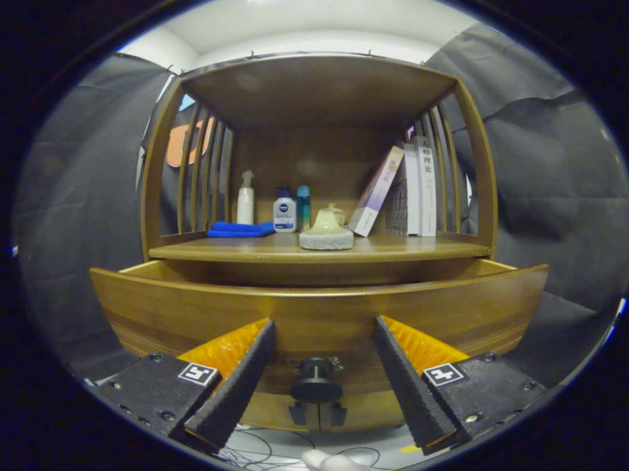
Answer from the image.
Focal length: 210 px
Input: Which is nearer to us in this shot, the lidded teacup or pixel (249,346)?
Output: not in frame
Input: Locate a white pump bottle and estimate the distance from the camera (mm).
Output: (246,199), 544 mm
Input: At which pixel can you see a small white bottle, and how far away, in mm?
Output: (284,213), 553 mm
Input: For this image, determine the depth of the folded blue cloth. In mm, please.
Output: roughly 458 mm
